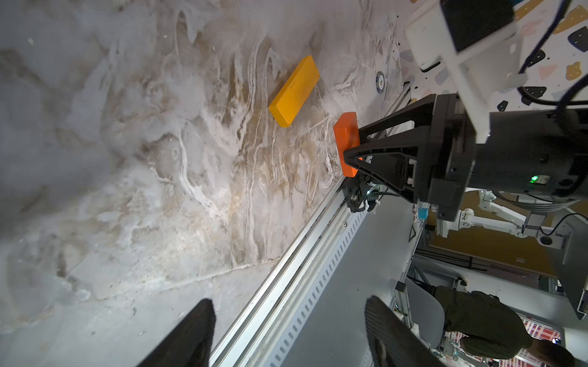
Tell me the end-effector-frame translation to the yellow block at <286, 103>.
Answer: left by 0.4 centimetres, up by 6.4 centimetres, forward by 19.6 centimetres
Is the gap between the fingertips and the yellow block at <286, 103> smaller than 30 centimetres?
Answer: yes
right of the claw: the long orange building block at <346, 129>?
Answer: yes
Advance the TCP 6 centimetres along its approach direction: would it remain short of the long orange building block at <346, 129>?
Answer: yes
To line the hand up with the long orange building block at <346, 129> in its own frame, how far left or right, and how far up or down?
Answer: right by 5.6 centimetres, up by 4.6 centimetres
